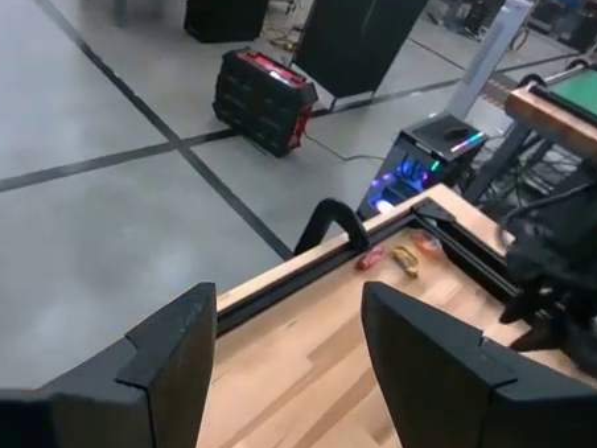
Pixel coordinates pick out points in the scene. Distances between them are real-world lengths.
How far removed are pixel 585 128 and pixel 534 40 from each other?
4.12 metres

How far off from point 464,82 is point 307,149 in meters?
1.33

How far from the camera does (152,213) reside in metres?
1.79

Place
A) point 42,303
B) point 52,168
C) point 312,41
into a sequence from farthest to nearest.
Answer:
1. point 312,41
2. point 52,168
3. point 42,303

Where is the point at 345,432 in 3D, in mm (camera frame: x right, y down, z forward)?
(45, 207, 427)

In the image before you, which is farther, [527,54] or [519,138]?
[527,54]

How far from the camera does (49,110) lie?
2.07 meters

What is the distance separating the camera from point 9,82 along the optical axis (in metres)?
2.13

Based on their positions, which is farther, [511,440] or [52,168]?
[52,168]

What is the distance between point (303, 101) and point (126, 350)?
2.16m

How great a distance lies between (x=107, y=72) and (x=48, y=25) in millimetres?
676

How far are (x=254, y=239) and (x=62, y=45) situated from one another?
6.247ft

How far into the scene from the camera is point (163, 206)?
1834mm

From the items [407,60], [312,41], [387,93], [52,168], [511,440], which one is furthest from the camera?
[407,60]

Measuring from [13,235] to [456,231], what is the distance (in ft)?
4.97

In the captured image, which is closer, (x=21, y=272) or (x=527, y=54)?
(x=21, y=272)

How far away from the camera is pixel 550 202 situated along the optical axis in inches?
15.47

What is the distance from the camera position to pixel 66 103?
84.74 inches

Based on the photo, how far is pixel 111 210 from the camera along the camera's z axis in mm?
1724

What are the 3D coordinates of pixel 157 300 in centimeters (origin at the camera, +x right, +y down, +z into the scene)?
(-50.6, 27.5, 148.9)

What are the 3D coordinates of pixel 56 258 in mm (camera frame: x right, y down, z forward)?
(-884, 125, 1473)

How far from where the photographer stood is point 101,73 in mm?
2477

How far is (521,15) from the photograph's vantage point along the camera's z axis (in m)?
2.78
